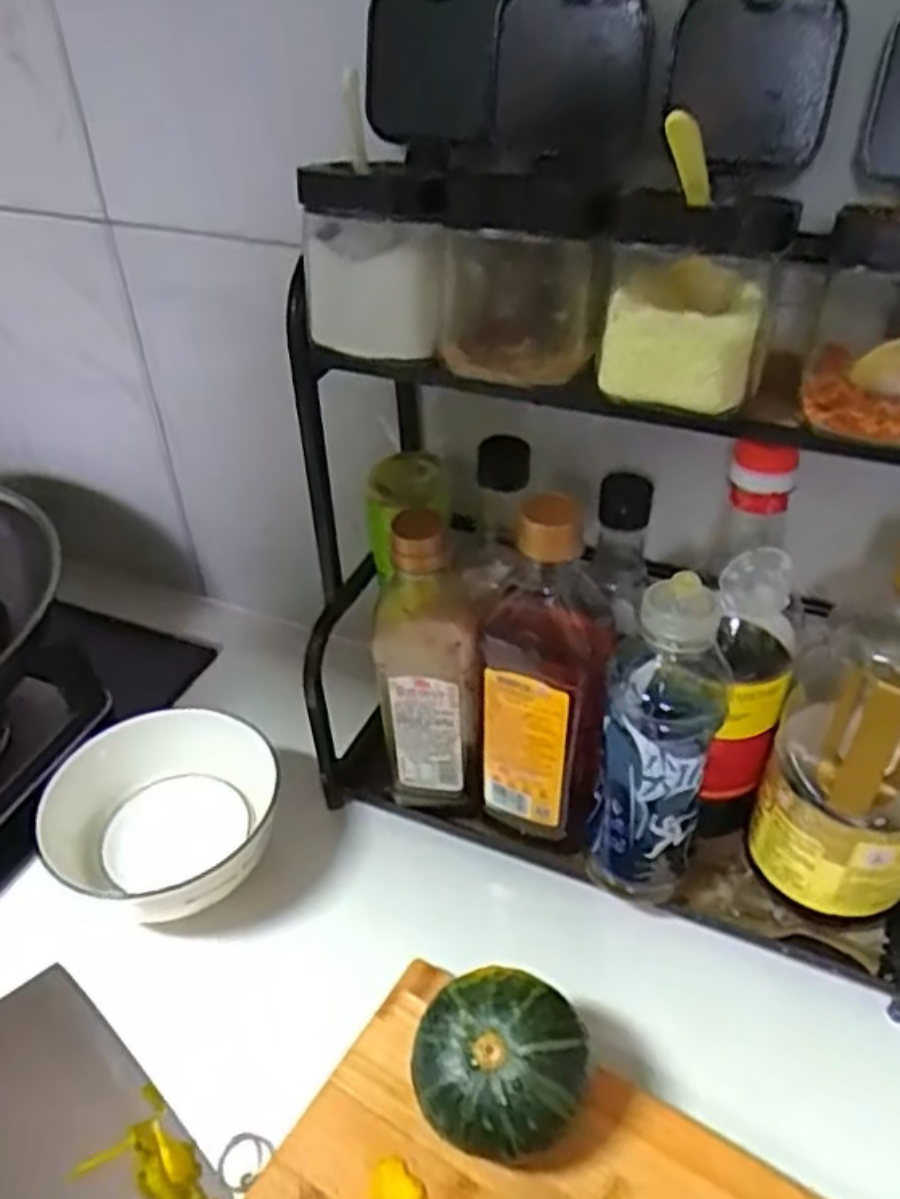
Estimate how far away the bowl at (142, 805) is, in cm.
60.9
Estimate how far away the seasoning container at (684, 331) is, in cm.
40.4
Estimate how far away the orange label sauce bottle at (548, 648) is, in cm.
54.8
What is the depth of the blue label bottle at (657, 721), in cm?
52.4
